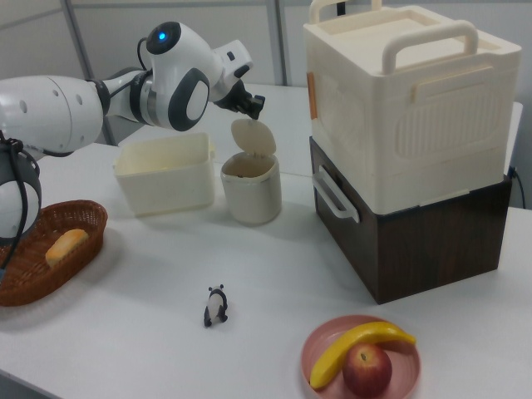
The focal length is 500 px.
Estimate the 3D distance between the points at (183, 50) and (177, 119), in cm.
11.6
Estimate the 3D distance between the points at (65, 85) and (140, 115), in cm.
23.1
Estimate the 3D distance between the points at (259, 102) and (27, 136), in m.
0.53
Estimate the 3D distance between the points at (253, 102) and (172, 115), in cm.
24.7
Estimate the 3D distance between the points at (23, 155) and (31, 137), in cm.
3.6
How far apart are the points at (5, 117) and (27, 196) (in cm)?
10.6
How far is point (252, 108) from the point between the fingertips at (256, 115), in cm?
5.5
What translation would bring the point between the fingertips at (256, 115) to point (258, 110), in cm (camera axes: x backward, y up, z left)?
8.5, -0.4, -0.7
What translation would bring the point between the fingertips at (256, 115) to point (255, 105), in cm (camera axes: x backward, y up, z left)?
9.7, 0.5, 0.0
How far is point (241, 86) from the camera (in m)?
1.03
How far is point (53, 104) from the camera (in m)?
0.66
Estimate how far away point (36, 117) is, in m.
0.64
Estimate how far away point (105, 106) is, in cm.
87.4
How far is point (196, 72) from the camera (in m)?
0.88
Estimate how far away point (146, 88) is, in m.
0.89
